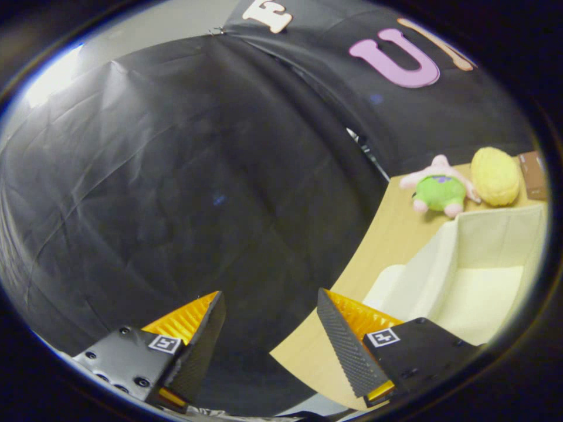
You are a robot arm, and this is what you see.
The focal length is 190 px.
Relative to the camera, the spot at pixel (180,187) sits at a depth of 40 cm.
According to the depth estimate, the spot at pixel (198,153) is 43 cm from the camera.
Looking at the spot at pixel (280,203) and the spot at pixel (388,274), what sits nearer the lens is the spot at pixel (388,274).
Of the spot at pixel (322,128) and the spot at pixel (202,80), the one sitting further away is the spot at pixel (322,128).
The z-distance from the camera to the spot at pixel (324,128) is 64 cm.
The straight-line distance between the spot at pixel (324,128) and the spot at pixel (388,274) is 58 cm.
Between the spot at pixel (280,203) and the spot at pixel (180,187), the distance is 25 cm.
